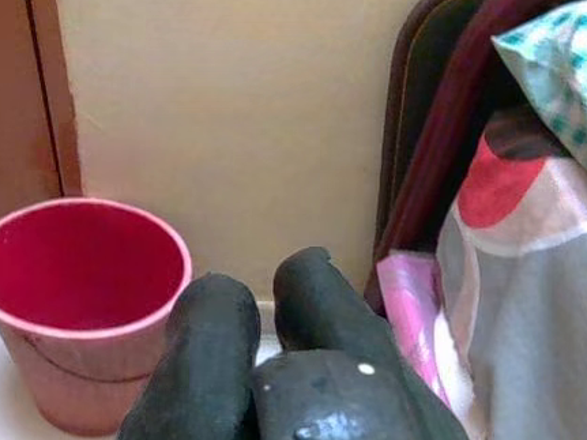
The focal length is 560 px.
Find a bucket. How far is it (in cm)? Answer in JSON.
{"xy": [79, 278], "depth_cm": 89.3}
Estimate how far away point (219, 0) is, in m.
0.646
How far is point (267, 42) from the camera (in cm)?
67.7
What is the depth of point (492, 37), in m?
0.540
